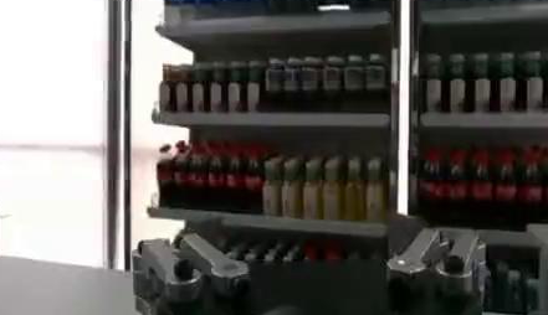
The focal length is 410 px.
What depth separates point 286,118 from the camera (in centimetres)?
143.6

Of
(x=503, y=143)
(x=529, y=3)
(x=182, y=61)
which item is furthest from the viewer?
(x=182, y=61)

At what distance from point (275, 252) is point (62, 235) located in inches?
66.93

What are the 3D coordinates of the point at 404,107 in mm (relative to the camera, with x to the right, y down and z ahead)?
(382, -147, 1180)

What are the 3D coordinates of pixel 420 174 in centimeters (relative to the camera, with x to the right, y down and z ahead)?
(46.5, 5.3, 128.6)

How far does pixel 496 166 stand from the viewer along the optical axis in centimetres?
125.1

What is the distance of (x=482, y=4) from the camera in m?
1.28

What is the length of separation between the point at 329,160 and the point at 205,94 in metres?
0.53

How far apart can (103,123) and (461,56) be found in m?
2.00

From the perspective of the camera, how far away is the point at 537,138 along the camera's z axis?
1.47 metres

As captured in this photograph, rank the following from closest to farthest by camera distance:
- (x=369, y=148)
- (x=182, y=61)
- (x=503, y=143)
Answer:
1. (x=503, y=143)
2. (x=369, y=148)
3. (x=182, y=61)

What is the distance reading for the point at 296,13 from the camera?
1481 millimetres

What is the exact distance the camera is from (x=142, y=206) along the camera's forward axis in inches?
93.88

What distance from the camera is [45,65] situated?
2.55 m

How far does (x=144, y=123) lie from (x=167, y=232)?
0.62 metres

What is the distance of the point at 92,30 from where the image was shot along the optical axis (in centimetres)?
242.8

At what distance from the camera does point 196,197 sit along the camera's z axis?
1.58 metres

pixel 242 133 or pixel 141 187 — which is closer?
pixel 242 133

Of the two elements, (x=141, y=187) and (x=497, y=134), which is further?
(x=141, y=187)

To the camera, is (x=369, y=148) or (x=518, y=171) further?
(x=369, y=148)

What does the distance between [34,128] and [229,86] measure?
1720 mm

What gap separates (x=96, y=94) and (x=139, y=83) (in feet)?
1.01

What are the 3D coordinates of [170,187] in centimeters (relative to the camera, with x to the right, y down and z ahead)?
(-39.3, 11.5, 160.7)
